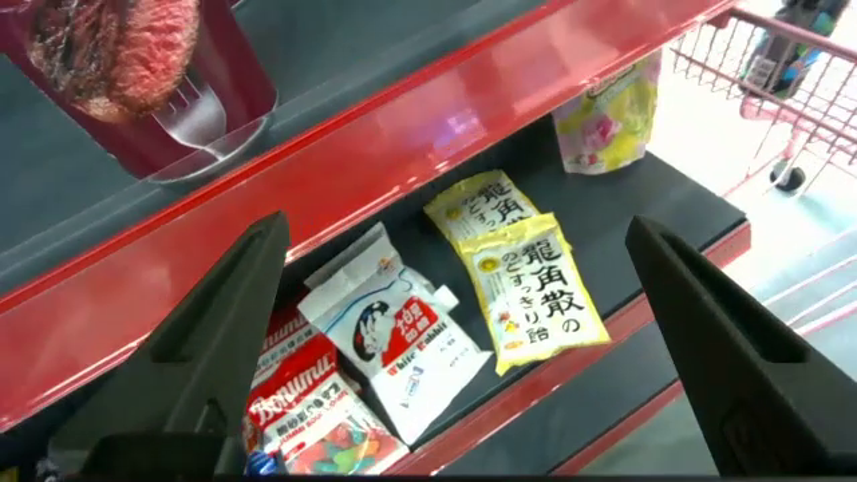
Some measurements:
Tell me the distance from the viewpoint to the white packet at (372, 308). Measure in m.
0.529 m.
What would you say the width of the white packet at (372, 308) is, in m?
Close to 0.119 m.
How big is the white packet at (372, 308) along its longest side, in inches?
close to 8.1 in
